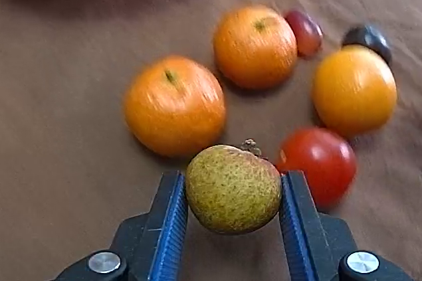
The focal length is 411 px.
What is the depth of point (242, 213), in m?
0.107
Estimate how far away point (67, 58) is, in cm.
19.5
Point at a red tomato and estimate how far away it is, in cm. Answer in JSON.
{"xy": [317, 163], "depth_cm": 15.0}
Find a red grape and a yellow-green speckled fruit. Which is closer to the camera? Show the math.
Red grape: pixel (303, 31), depth ≈ 20.4 cm
Yellow-green speckled fruit: pixel (233, 196), depth ≈ 10.7 cm
Comparison: 10.7 < 20.4
Closer to the camera: yellow-green speckled fruit
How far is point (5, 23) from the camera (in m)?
0.204
